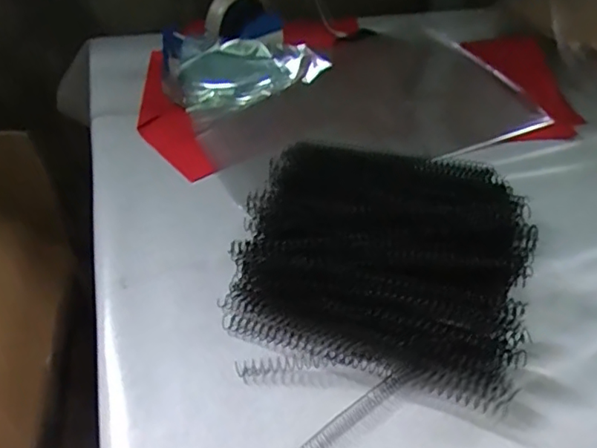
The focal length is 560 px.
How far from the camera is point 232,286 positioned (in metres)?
0.451

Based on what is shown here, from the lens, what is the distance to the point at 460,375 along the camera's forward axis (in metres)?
0.403

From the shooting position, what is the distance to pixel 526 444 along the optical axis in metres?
0.382

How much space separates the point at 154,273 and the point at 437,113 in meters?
0.691

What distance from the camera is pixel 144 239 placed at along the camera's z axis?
50.8 centimetres

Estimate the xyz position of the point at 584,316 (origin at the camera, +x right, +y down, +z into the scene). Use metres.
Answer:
(0.237, 0.077, 0.466)

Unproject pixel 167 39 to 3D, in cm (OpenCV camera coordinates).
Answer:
(-14.8, -20.8, 63.4)

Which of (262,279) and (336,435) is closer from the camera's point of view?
(336,435)

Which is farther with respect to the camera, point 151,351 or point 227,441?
point 151,351

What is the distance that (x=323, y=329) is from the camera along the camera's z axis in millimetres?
430

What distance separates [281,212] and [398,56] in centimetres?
46.7

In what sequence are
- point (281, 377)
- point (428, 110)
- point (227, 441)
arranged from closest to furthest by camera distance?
point (227, 441) → point (281, 377) → point (428, 110)

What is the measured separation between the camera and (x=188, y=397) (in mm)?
398

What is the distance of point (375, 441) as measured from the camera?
1.246 ft

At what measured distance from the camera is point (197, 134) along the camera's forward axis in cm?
62.1

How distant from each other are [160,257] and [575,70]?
586 mm

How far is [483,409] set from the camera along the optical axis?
39.3 centimetres

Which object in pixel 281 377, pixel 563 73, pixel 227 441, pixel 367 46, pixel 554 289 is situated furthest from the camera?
pixel 367 46

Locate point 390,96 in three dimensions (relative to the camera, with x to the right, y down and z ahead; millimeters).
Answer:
(126, -175, 771)

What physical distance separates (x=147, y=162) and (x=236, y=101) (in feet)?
0.453

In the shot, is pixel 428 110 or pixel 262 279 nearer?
pixel 262 279

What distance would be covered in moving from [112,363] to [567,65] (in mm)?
661

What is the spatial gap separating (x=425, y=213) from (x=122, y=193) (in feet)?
0.964
